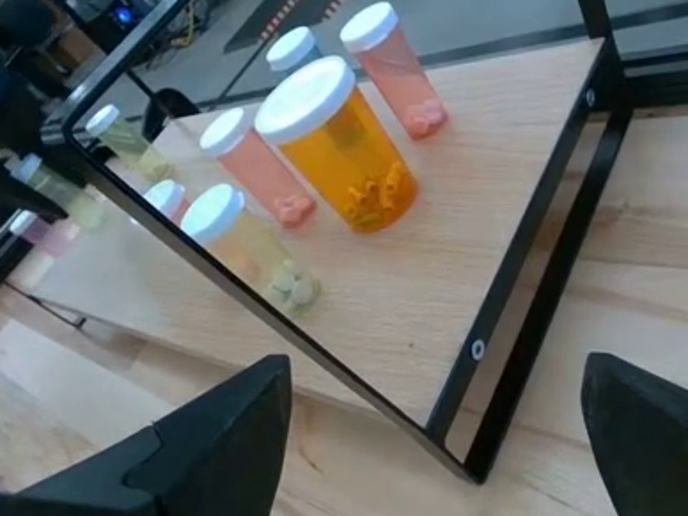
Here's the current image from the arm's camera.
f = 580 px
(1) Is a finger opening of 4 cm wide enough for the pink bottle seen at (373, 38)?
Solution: yes
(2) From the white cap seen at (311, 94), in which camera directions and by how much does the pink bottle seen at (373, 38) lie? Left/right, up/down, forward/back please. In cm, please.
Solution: right 2.4, up 3.2, forward 2.5
